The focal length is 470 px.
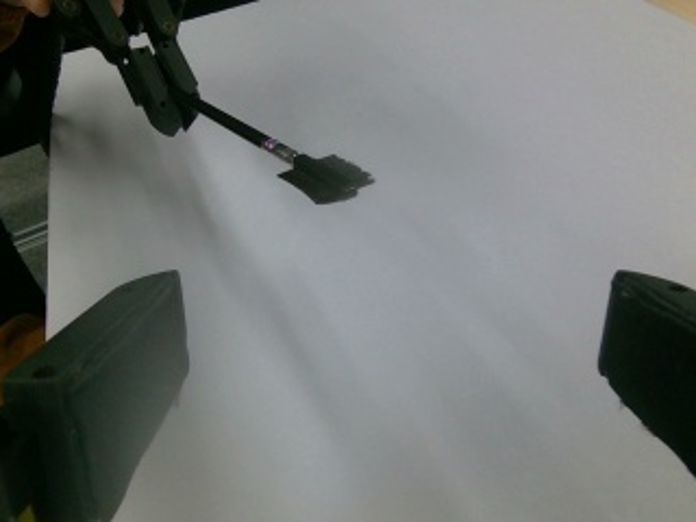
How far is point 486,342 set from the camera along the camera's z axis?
0.723 ft

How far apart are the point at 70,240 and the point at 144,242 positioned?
5.2 cm

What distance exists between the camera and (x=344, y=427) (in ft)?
0.67

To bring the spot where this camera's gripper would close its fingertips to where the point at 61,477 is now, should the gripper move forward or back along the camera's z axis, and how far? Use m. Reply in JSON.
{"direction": "back", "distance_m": 0.053}

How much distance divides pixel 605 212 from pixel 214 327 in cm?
22.2

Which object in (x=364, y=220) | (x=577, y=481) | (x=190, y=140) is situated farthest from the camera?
(x=190, y=140)

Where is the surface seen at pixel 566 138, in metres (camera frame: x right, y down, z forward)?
(0.141, -0.079, 0.302)

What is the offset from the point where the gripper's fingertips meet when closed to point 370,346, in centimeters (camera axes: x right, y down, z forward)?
(0.1, 3.3, 11.5)

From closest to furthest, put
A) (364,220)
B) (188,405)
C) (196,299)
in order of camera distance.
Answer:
(188,405) → (196,299) → (364,220)

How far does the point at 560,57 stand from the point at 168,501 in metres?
0.39

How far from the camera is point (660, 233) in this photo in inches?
9.68

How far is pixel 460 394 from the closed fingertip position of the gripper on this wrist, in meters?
0.11

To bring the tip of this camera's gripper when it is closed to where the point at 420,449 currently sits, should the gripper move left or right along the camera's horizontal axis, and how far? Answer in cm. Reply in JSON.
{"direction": "right", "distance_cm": 2.1}

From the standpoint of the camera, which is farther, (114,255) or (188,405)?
(114,255)

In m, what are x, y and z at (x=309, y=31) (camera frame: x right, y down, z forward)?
(-0.035, -0.213, 0.436)

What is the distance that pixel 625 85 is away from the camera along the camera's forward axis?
12.92 inches

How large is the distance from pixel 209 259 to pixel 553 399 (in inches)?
7.63

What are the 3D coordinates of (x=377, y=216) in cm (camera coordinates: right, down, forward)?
(1.7, -2.6, 28.0)

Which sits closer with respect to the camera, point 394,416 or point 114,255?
point 394,416

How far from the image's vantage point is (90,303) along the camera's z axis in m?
0.27

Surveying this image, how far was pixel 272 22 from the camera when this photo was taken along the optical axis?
458 mm

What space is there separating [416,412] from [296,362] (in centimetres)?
6.1

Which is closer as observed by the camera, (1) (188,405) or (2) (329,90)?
(1) (188,405)

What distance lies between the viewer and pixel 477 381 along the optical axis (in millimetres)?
209

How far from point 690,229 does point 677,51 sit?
0.18 meters

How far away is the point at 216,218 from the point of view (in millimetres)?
297

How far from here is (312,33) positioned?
433 mm
